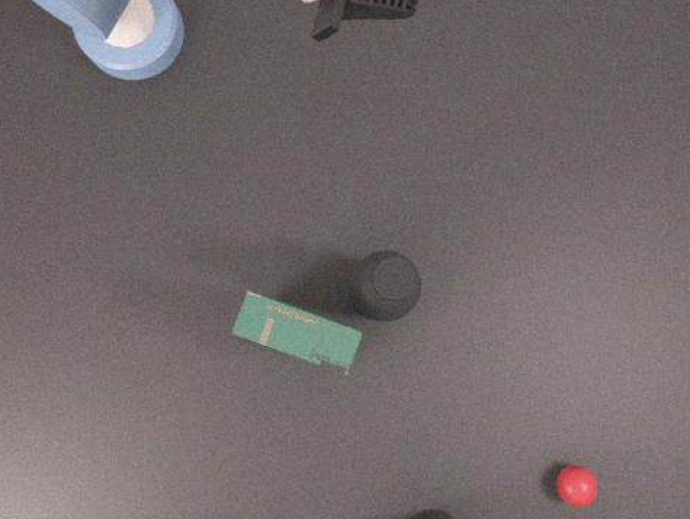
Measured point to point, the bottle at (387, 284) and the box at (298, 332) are 3.7 inches apart.
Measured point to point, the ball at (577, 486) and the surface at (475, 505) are 4.2 inches apart.
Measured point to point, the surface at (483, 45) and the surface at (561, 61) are 3.5 inches apart.
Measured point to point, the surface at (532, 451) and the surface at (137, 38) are 23.2 inches apart.
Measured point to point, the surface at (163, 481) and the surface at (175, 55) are 17.6 inches apart.
